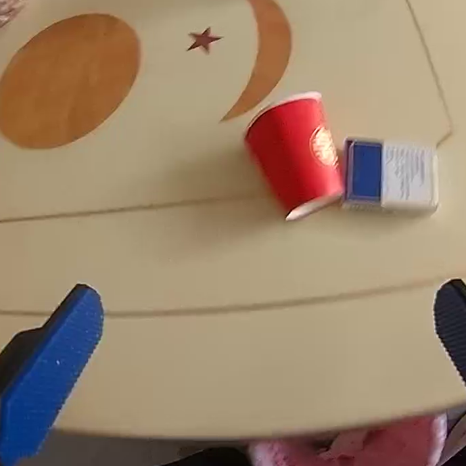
How much length does the red paper cup at 289,138 have? Round it. about 4 inches
Tell me if the red paper cup at 289,138 would slide into a 1 inch opening without touching the sides. Answer yes or no. no
